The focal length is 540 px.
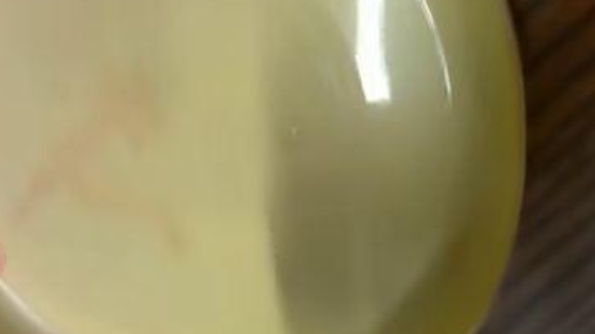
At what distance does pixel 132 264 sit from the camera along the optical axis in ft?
0.579

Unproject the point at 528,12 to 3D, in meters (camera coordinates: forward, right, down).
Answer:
(0.123, 0.055, -0.037)

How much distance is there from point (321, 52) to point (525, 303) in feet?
0.288

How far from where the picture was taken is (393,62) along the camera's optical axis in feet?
0.434

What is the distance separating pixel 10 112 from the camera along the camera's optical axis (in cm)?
17.5

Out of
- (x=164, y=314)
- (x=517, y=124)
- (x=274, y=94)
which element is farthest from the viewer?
(x=164, y=314)

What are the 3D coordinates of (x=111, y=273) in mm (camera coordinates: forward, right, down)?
(180, -58, 34)

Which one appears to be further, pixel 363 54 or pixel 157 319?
pixel 157 319

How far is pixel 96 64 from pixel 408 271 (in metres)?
0.105

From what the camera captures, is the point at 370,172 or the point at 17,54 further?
the point at 17,54

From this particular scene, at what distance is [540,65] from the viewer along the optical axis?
125 mm

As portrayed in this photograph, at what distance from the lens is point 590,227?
0.131 m

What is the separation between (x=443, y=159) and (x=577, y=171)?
3.4cm

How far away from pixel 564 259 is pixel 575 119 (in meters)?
0.038

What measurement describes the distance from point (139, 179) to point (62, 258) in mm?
40

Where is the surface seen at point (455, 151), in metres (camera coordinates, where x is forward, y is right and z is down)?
(0.131, 0.040, -0.004)

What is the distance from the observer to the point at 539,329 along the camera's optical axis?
5.65 inches

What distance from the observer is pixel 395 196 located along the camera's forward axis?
141 millimetres

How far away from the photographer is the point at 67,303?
18.6 centimetres

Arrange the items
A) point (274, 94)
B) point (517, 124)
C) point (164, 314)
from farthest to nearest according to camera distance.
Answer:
point (164, 314) > point (274, 94) > point (517, 124)

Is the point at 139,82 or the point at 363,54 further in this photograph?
the point at 139,82

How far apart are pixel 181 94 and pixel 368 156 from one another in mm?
55

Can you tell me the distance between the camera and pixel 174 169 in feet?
0.537
